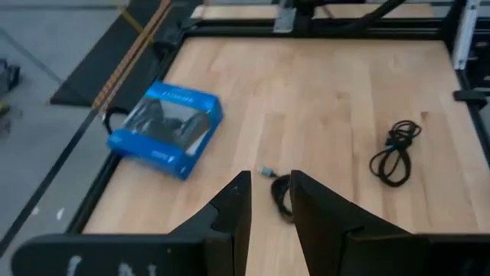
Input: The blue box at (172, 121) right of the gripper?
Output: nope
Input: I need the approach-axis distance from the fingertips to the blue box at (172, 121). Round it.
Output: Still 16 inches.
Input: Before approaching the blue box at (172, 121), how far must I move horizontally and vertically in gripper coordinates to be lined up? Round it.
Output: Shift 6 inches left and 3 inches down.
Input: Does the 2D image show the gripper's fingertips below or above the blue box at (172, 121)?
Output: In the 2D image, the gripper's fingertips are below the blue box at (172, 121).
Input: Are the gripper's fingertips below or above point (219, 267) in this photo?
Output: The gripper's fingertips appear above point (219, 267) in the photo.
